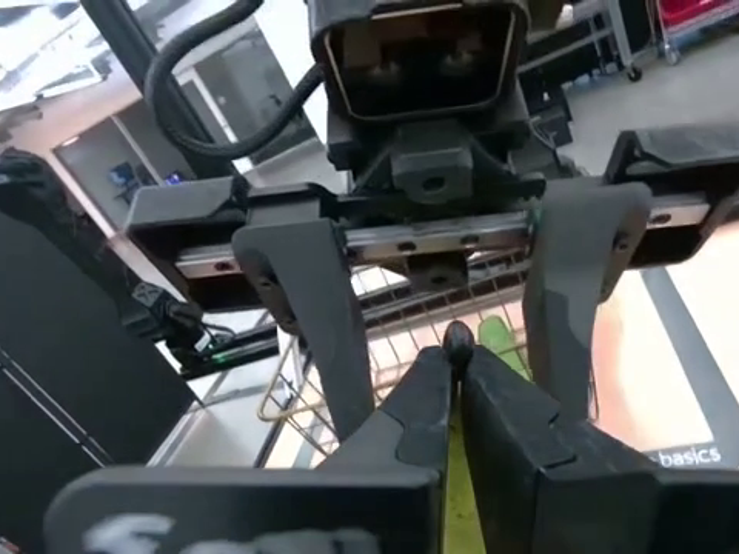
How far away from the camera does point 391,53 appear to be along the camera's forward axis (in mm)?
125

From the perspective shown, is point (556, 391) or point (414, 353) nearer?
point (556, 391)

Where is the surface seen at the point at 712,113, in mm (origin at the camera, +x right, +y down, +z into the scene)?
(1875, -898, 2580)

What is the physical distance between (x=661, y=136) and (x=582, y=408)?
0.257ft

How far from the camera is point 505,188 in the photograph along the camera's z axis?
0.145 m

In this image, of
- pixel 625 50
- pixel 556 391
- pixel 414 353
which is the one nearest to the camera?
pixel 556 391

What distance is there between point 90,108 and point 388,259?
204.62 inches

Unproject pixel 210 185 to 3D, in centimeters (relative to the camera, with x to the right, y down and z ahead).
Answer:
(-4.7, -2.7, 15.2)

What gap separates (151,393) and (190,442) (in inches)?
11.50

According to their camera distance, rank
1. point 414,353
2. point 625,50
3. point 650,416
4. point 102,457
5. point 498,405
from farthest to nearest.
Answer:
point 625,50, point 102,457, point 414,353, point 650,416, point 498,405

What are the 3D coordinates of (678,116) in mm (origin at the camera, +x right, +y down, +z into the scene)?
(1784, -930, 2740)

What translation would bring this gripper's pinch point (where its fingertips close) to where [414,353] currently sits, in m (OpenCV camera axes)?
(0.039, 0.074, 0.495)

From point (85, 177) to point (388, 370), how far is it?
16.050 ft

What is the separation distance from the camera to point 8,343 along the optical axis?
74.36 inches

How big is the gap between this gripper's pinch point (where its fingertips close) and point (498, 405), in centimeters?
3.5

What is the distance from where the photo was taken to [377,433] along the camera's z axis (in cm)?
6.6

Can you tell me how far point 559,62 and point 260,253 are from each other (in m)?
4.232

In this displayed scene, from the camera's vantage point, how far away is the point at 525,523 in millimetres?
61

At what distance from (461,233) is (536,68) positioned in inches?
162.31

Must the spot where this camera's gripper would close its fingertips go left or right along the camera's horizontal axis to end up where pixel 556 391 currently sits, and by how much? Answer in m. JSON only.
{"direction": "right", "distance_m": 0.029}

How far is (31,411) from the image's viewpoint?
75.10 inches

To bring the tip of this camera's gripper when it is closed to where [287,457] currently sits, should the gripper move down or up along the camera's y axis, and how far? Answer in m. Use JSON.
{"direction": "down", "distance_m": 0.181}

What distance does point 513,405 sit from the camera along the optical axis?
73mm

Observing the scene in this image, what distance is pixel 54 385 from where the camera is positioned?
1.998 meters

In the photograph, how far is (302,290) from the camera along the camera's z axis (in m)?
0.137

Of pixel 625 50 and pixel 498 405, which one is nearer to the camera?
pixel 498 405

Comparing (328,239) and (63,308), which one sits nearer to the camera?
(328,239)
